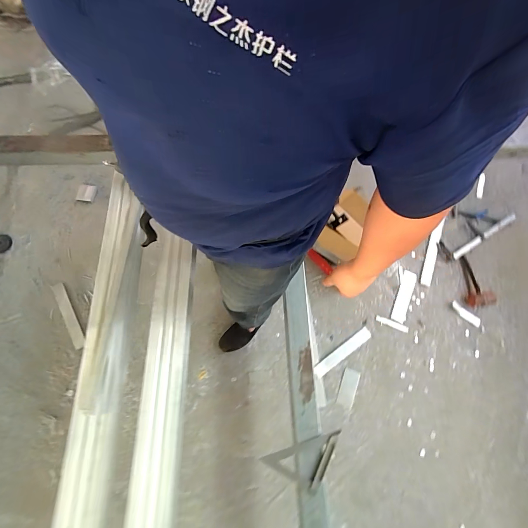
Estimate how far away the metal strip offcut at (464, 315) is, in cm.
135.6
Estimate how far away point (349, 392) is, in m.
1.258
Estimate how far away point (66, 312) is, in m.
1.333
